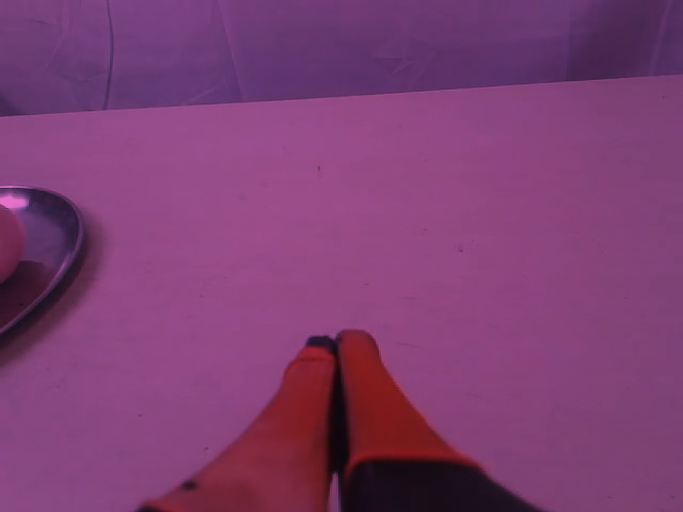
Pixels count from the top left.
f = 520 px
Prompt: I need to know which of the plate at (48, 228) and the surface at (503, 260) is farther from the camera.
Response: the plate at (48, 228)

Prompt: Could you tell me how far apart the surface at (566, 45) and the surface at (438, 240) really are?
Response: about 45.6 centimeters

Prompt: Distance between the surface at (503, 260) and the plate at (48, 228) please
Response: about 39.1 centimeters

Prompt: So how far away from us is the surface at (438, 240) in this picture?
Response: about 42.0 centimeters

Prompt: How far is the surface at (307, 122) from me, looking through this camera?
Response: about 62.0 centimeters

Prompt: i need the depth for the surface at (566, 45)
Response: about 71.8 centimeters

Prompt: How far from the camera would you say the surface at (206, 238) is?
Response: about 45.0 centimeters

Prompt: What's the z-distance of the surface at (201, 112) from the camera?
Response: about 67.0 centimeters

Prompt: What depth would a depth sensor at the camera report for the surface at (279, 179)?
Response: about 51.9 centimeters

